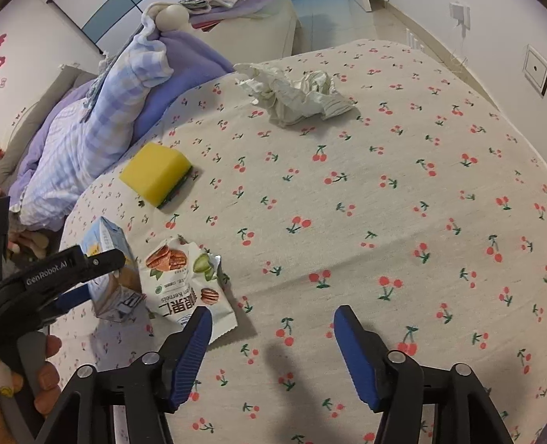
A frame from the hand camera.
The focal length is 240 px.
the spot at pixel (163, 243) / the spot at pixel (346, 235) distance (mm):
151
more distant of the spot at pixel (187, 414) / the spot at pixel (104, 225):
spot at pixel (104, 225)
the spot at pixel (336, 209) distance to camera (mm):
168
